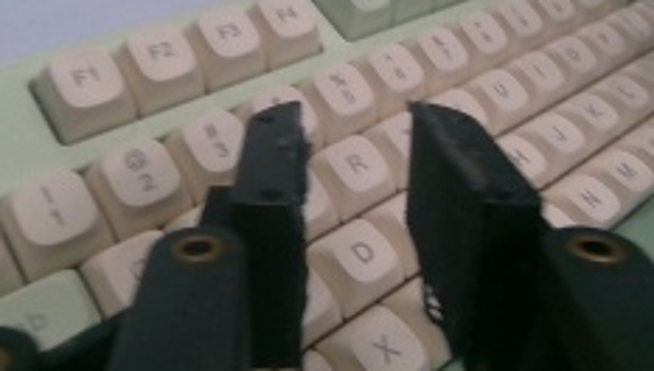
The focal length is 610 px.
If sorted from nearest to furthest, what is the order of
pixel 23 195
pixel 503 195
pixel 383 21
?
pixel 503 195, pixel 23 195, pixel 383 21

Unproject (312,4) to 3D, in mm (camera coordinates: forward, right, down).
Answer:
(179, -4, -54)

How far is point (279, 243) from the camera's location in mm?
76

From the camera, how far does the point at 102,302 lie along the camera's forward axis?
0.11m

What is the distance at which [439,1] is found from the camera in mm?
194

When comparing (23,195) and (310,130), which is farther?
(310,130)

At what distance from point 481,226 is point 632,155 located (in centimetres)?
12.1

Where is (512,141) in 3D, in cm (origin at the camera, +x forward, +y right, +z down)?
(16.7, 5.0, -1.2)

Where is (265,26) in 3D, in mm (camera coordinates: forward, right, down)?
(158, -16, -42)

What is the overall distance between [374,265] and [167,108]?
0.202ft

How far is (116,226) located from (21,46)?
9.3cm

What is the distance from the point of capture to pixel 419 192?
101 mm

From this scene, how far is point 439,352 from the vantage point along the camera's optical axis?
0.422 ft

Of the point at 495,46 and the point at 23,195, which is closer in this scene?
the point at 23,195

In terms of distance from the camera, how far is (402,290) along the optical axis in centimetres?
13.5

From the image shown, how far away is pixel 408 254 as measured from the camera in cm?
14.0

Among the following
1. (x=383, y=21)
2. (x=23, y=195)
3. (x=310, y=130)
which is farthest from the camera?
(x=383, y=21)

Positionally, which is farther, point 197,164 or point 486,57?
point 486,57

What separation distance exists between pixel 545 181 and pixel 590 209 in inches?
0.52

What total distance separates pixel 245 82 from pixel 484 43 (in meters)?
0.07

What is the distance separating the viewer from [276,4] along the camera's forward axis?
16.1 cm

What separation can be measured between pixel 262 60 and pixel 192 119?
0.098ft

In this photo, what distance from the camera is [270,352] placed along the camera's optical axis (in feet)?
0.27
